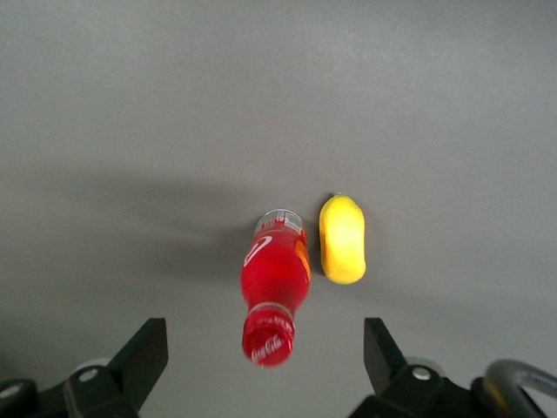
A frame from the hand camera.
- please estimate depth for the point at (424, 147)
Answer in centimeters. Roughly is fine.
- 32 cm
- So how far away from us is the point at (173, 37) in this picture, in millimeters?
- 299 mm
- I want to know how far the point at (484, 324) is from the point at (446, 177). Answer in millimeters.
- 174 mm
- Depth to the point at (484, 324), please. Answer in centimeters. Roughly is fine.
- 37 cm
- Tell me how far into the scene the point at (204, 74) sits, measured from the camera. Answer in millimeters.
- 306 mm
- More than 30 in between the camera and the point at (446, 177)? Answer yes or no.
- no
